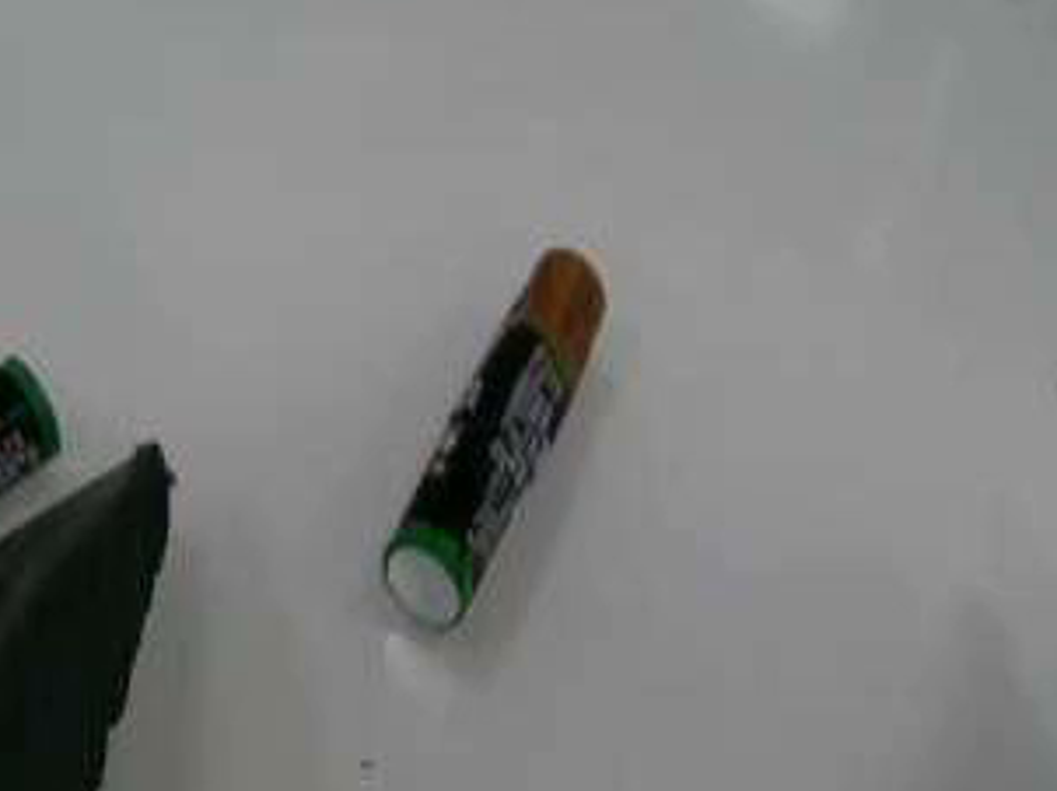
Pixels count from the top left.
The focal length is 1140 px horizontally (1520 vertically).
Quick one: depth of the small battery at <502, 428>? 11.6 cm
